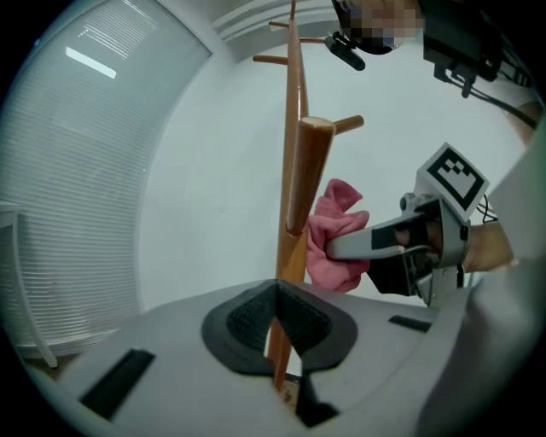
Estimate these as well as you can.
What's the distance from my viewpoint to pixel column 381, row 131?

14.9 inches

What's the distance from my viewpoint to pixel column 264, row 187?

20.1 inches

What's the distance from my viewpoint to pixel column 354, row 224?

5.3 inches

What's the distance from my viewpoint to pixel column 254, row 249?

19.7 inches

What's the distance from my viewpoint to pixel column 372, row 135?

15.5 inches

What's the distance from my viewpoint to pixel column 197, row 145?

25.5 inches

